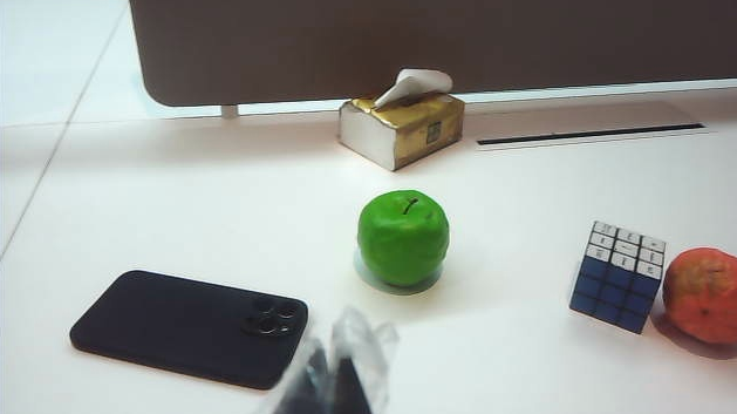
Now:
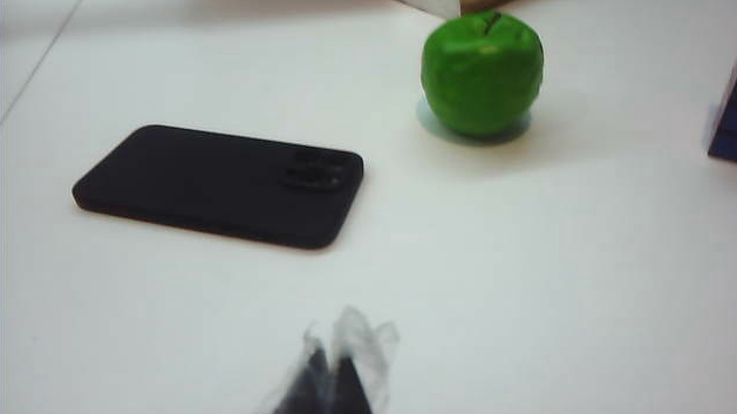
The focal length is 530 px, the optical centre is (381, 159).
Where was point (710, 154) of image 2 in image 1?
[571, 308]
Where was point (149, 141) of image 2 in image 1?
[133, 287]
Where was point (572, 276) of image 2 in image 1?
[459, 413]
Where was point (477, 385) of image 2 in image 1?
out of view
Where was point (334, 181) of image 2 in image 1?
[284, 329]
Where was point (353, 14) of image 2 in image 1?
[306, 159]
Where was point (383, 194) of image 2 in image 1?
[323, 338]
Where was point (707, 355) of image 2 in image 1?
out of view
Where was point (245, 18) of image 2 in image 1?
[214, 158]
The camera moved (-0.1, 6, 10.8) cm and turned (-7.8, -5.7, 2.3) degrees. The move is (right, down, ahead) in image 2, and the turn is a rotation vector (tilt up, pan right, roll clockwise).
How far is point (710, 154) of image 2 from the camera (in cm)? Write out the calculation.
In image 1: (571, 308)
Lens distortion: small
Without the rotation = (571, 308) rotated by (7.8, 5.7, -2.3) degrees = (631, 228)
Shift in x = 631 - 710 = -79 px
Pixels from centre = 631 - 381 = 250 px
Depth = (focal length * move right - pixels from centre * move ahead) / shift = (530 * (-0.1) - 250 * 10.8) / (-79) = (-53 - 2700) / (-79) = -2753 / (-79) = 34.8 cm
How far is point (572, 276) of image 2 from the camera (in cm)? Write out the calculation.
In image 1: (459, 413)
Lens distortion: small
Without the rotation = (459, 413) rotated by (7.8, 5.7, -2.3) degrees = (517, 329)
Shift in x = 517 - 572 = -55 px
Pixels from centre = 517 - 381 = 136 px
Depth = (focal length * move right - pixels from centre * move ahead) / shift = (530 * (-0.1) - 136 * 10.8) / (-55) = (-53 - 1468.8) / (-55) = -1521.8 / (-55) = 27.7 cm
